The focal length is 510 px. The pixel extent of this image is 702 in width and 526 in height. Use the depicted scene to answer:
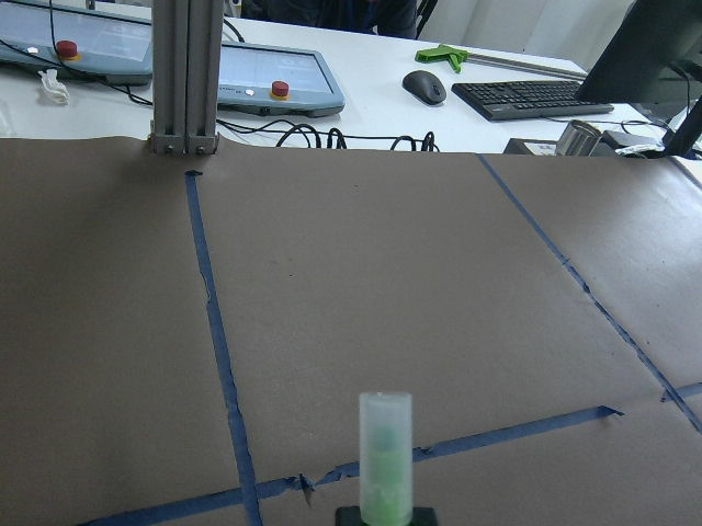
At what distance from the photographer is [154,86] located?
48.7 centimetres

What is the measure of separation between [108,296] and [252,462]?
0.587 ft

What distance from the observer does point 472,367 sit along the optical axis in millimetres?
442

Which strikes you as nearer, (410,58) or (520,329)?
(520,329)

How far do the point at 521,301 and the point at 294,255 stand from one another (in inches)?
9.24

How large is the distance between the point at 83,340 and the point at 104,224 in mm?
129

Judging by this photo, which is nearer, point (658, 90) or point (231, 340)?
point (231, 340)

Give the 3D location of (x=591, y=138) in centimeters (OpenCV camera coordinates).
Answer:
(39.4, -21.0, 83.8)

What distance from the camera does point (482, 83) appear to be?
1.151 meters

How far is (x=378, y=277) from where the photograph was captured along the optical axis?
1.623 feet

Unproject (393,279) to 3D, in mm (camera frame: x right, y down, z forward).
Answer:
(41, 14, 497)

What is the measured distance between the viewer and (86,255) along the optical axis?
42.8 centimetres

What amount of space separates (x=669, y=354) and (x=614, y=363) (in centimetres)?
7.6

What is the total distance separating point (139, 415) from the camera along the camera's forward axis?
341 millimetres

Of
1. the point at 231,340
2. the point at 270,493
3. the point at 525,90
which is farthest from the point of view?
the point at 525,90

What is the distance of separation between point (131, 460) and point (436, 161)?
51.5 centimetres

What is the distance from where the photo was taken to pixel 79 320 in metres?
0.382

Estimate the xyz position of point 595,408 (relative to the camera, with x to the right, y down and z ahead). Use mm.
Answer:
(211, 123, 441)

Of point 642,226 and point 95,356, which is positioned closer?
point 95,356

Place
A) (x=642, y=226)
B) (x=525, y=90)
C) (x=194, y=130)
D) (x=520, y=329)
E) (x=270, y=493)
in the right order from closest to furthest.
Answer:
(x=270, y=493) → (x=520, y=329) → (x=194, y=130) → (x=642, y=226) → (x=525, y=90)

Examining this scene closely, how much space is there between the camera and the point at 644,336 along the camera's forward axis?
1.728 feet

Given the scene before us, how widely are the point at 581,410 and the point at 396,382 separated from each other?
166mm

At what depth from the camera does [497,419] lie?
1.342 feet
